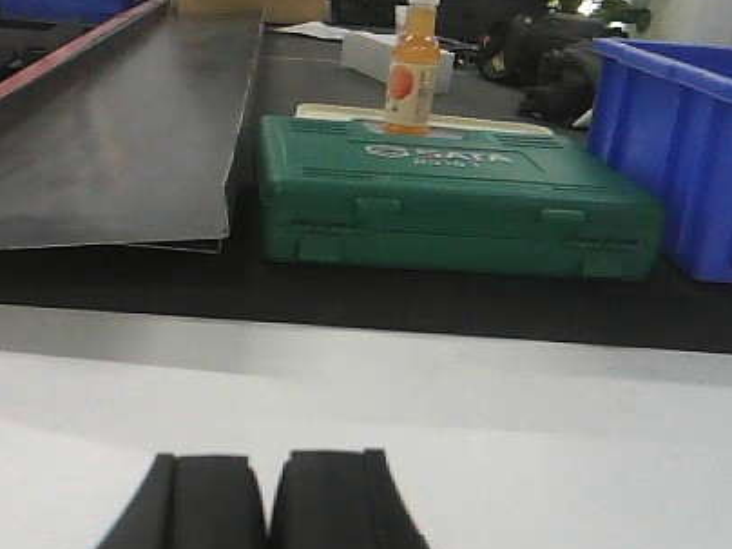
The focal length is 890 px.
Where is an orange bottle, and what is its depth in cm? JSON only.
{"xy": [419, 53], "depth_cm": 116.9}
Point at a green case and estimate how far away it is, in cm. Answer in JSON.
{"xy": [462, 200], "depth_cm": 74.3}
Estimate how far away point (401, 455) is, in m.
0.564
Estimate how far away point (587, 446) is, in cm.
59.2
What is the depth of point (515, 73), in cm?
185.7
